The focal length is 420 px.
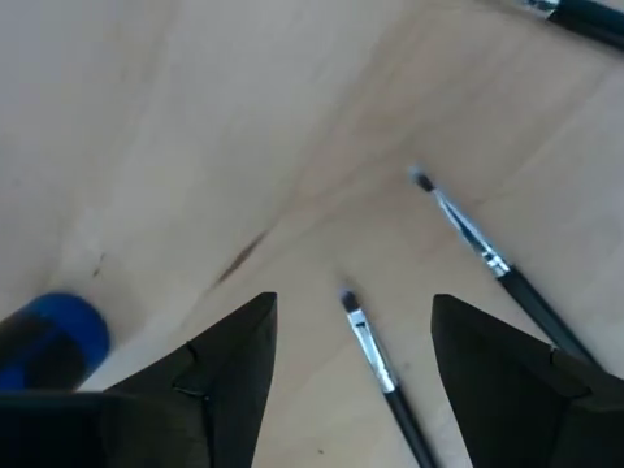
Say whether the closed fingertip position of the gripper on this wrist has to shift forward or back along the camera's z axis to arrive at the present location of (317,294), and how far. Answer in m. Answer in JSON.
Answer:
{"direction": "forward", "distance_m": 0.022}

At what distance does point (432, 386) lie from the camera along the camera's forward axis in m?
0.137

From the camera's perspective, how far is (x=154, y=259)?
138 millimetres

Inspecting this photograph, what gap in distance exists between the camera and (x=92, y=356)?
14.5 cm

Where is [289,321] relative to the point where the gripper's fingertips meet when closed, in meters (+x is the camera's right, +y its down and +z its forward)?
(-0.018, 0.009, 0.028)

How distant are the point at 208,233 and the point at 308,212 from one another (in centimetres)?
3.3

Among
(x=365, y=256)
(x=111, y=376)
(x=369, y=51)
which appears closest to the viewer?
(x=369, y=51)

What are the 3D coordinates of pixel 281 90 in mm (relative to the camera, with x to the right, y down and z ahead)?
(-8, -38, 111)

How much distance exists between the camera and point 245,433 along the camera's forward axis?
0.076 metres

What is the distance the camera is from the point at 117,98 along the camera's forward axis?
0.120 m

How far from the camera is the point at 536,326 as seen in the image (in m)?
0.122

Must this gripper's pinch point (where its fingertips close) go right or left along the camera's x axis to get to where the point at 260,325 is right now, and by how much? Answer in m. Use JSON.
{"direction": "left", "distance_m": 0.021}

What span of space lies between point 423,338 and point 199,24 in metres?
0.110

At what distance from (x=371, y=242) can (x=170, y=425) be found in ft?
0.277

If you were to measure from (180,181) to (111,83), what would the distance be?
3.3cm

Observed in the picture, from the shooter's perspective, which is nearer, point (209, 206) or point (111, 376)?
point (209, 206)

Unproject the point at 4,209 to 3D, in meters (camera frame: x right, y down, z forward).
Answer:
(-0.104, -0.008, 0.142)

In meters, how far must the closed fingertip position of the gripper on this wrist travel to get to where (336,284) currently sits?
0.021

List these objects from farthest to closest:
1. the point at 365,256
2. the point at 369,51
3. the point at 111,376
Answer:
1. the point at 111,376
2. the point at 365,256
3. the point at 369,51

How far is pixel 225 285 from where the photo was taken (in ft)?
0.449

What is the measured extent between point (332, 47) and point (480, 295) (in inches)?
3.15

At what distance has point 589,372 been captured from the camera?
6.5 centimetres

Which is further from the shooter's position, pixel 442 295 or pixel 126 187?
pixel 126 187

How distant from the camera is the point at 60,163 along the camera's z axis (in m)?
0.131

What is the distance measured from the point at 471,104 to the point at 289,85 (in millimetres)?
46

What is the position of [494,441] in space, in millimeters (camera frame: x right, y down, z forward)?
(33, 37, 75)

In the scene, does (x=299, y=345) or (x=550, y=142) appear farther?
(x=299, y=345)
